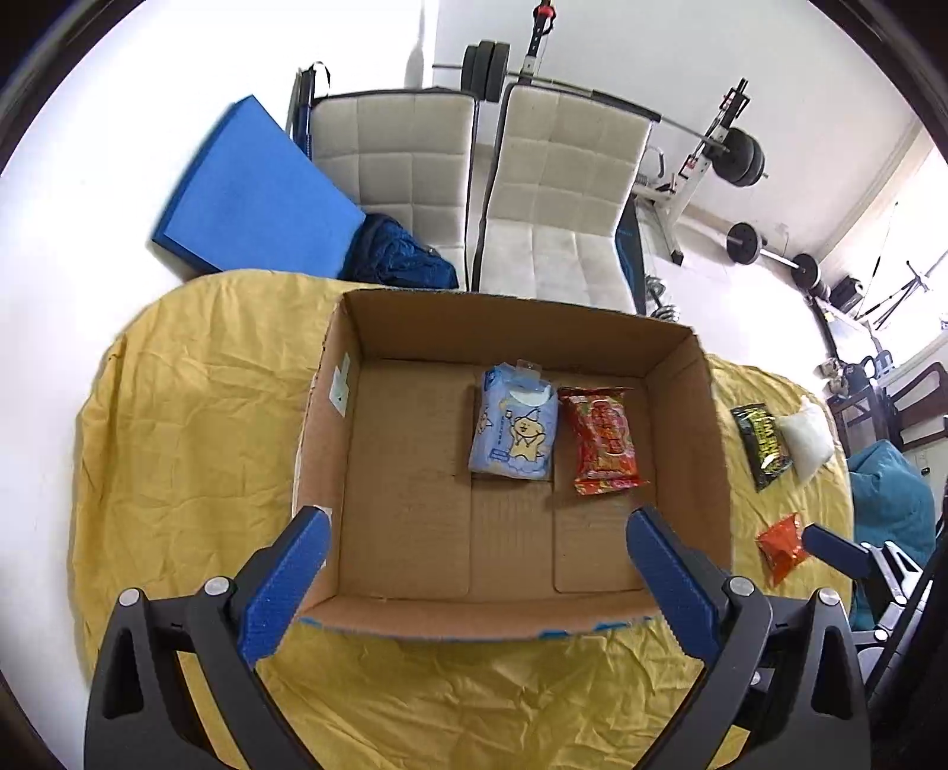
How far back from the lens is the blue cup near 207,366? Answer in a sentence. I can't answer that: there isn't a blue cup in the photo.
Point to the blue mat, then give the depth in cm. 249,190, 41.8 centimeters
Is the light blue tissue pack's width bigger than 4 centimeters? (Y/N) Y
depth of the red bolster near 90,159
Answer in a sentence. I'd need a view that shows the red bolster, and this one doesn't.
Where in the image do you see an open cardboard box, and how far from the camera (in cm)? 694,415, 29.7 centimeters
